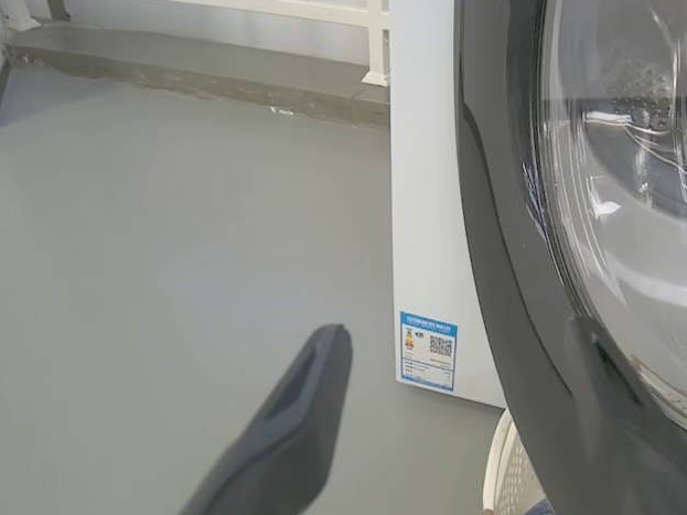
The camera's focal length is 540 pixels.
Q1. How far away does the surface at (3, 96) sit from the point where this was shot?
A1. 1344 millimeters.

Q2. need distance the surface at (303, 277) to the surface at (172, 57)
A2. 763 millimeters.

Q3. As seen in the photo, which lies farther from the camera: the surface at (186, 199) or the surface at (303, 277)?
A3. The surface at (186, 199).

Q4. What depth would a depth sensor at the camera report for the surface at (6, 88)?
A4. 1373 millimeters.

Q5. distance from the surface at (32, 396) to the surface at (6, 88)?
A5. 961 millimeters.

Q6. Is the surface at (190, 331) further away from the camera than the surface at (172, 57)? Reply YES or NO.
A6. NO.

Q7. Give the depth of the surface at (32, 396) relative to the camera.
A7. 681 millimeters.

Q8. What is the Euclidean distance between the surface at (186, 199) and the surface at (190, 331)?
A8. 315 millimeters.

